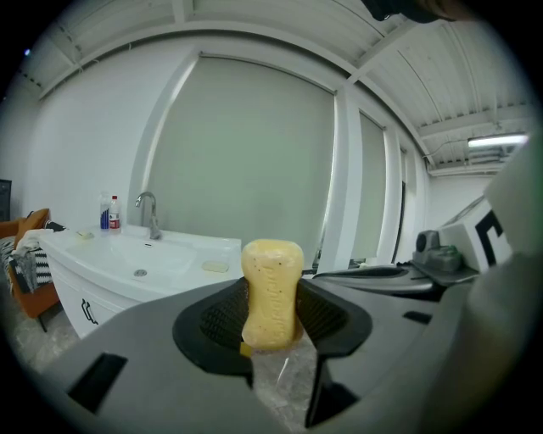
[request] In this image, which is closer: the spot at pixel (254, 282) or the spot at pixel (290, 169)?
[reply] The spot at pixel (254, 282)
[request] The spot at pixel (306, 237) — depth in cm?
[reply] 116.5 cm
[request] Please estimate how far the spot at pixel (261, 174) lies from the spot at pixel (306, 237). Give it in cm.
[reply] 69.7 cm
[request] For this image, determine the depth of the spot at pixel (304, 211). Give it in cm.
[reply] 112.4 cm
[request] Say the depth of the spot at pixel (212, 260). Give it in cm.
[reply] 51.5 cm
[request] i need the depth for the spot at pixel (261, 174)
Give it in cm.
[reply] 97.9 cm
